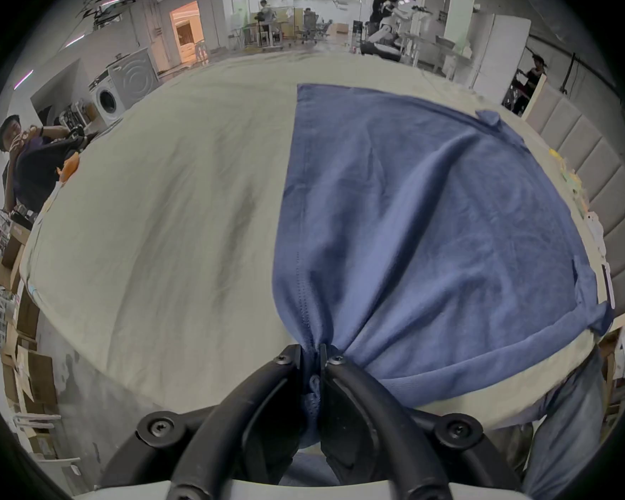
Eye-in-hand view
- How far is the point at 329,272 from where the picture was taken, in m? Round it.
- I'd say 0.16 m.
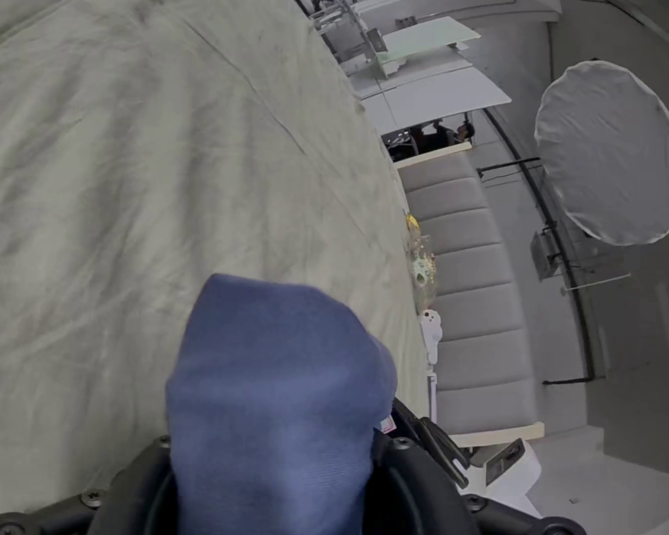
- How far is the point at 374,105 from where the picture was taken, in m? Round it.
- I'd say 3.05 m.
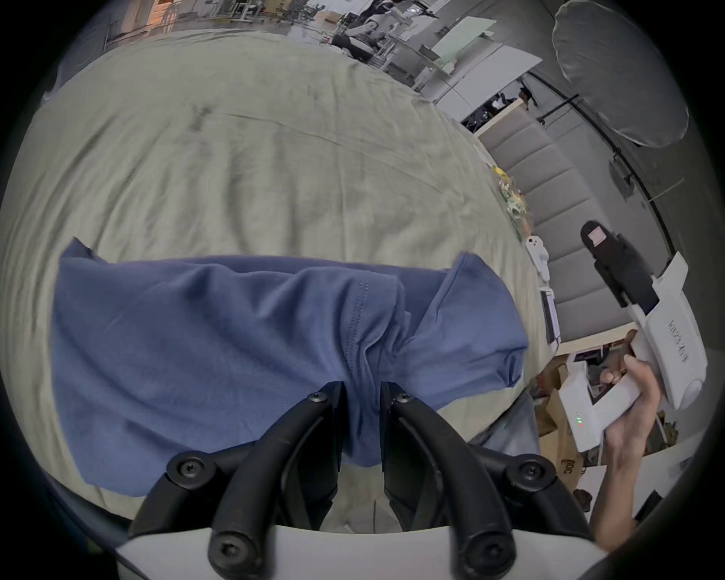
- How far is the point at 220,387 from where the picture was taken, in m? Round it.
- I'd say 0.09 m.
